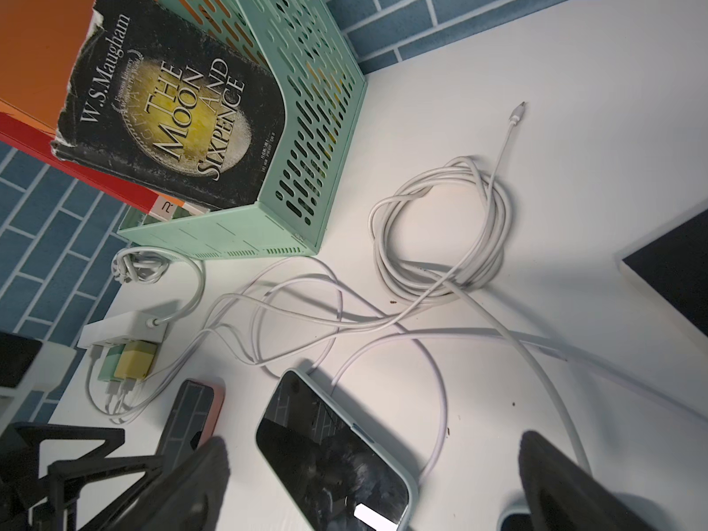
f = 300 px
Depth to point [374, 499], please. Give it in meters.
About 0.193 meters.

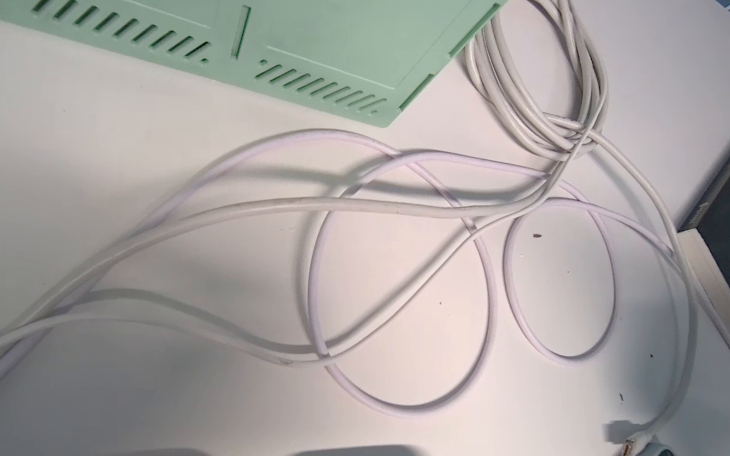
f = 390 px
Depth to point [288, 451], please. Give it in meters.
About 0.141 meters.

